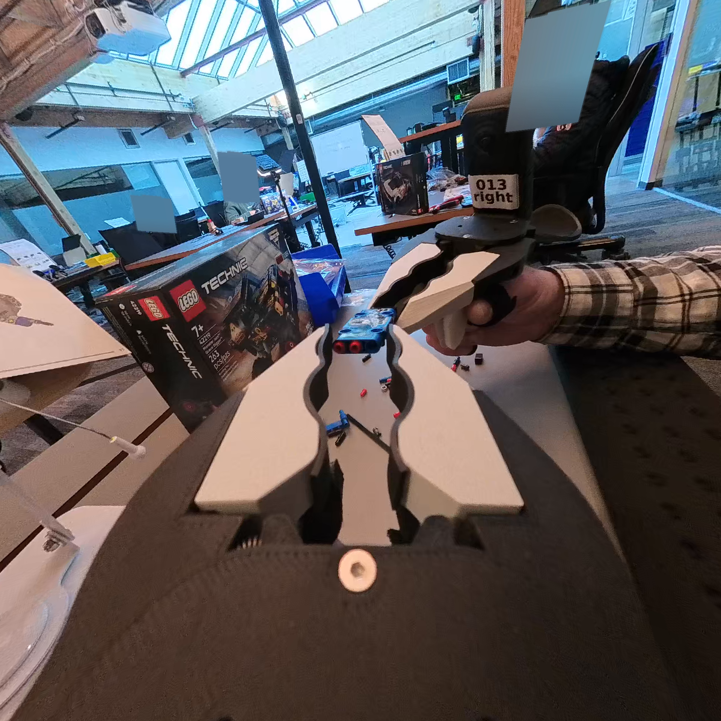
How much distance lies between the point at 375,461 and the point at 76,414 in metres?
2.722

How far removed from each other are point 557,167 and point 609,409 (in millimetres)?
1752

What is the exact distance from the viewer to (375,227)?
1585 millimetres

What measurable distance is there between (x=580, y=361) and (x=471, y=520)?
0.312m

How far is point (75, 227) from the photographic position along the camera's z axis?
4.951 metres

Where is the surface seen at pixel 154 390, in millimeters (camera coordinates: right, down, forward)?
(-353, 52, 518)

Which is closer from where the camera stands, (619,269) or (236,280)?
(619,269)

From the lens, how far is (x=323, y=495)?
249 mm

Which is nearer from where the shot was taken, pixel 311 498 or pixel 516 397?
pixel 311 498

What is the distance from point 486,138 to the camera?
21.0 centimetres

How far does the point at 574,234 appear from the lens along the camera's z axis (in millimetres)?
430

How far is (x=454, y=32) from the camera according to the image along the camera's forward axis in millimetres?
4734

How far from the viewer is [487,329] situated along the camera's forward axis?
27.1 centimetres

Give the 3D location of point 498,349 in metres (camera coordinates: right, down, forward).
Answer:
(0.172, -0.014, 0.378)

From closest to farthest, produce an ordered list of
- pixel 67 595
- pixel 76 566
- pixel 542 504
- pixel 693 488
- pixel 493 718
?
1. pixel 493 718
2. pixel 542 504
3. pixel 693 488
4. pixel 67 595
5. pixel 76 566

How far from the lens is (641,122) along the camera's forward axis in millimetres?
3347

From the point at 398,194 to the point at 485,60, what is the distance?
513.1 centimetres
